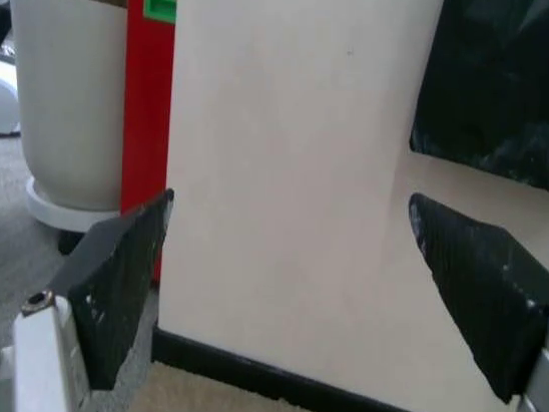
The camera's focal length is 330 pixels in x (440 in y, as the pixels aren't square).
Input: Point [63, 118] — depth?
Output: 76.0 cm
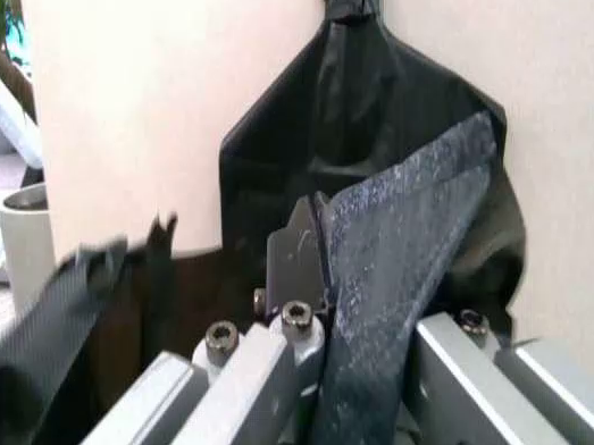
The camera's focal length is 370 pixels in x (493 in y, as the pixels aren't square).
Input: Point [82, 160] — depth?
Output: 56.0 cm
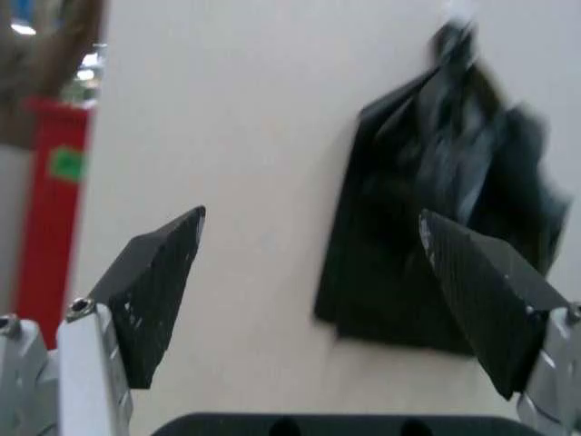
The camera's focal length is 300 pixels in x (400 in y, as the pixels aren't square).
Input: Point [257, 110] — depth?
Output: 45.8 cm
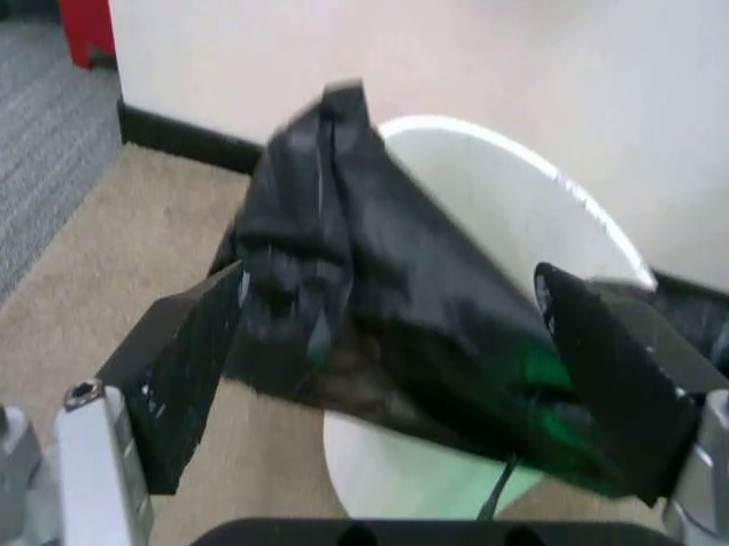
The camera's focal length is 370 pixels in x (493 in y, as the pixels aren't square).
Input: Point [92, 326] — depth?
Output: 45.0 cm
